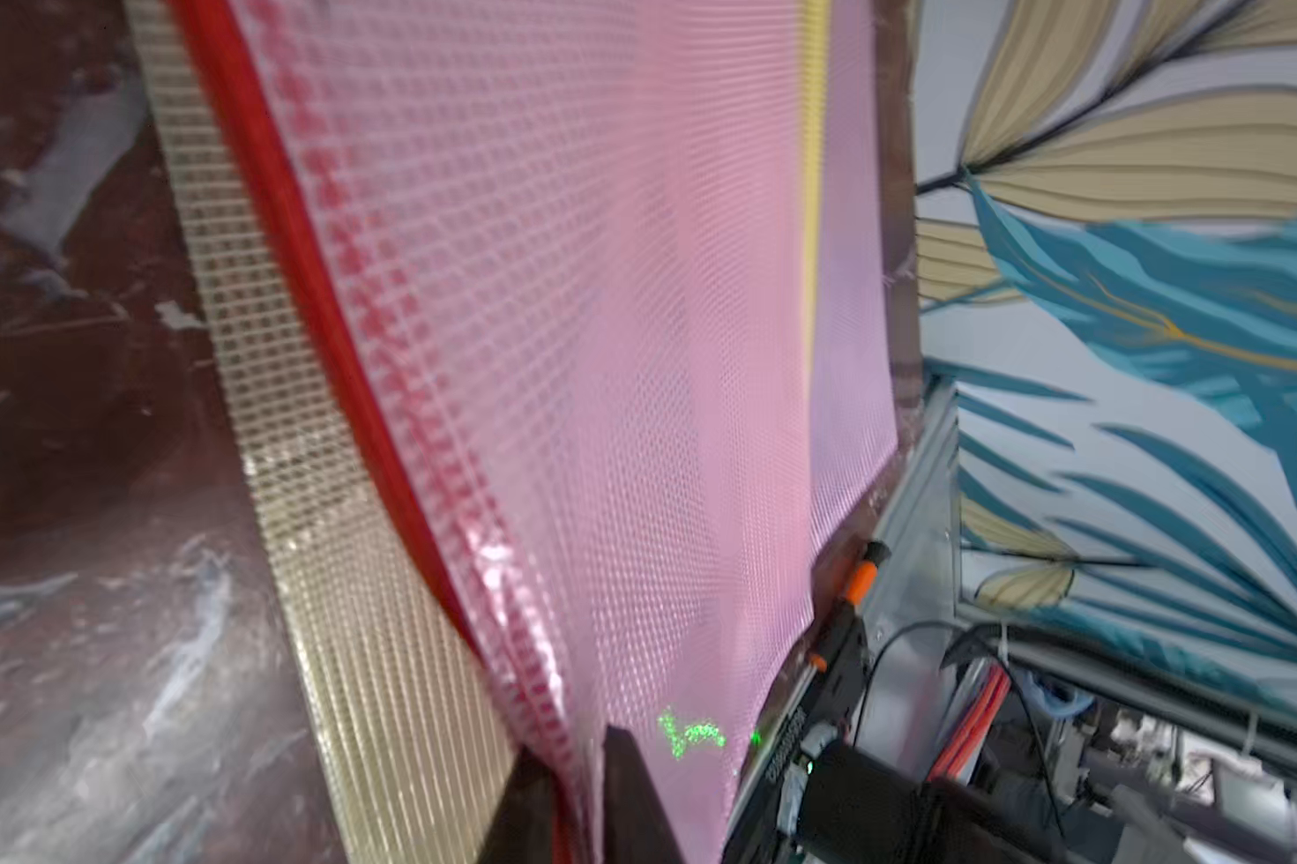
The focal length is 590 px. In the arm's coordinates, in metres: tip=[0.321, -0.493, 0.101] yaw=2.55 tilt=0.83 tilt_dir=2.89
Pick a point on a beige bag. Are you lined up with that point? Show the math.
Beige bag: at (298, 405)
Spot straight below the gripper: (369, 596)
Offset right in the image ≈ -0.012 m
Offset up in the image ≈ 0.046 m
Image right, in the arm's axes = (cos(yaw), sin(yaw)) = (cos(2.55), sin(2.55)) = (-0.830, 0.558)
Image up, in the arm's axes = (-sin(yaw), cos(yaw)) = (-0.558, -0.830)
Move = offset right × image right + offset up × image up = -0.012 × (-0.830, 0.558) + 0.046 × (-0.558, -0.830) = (-0.016, -0.045) m
Target = tip + move = (0.321, -0.493) + (-0.016, -0.045) = (0.305, -0.538) m
Length of the move = √((-0.016)² + (-0.045)²) = 0.048 m
Lined up (within 0.02 m)? 0.048 ≥ 0.02, so no
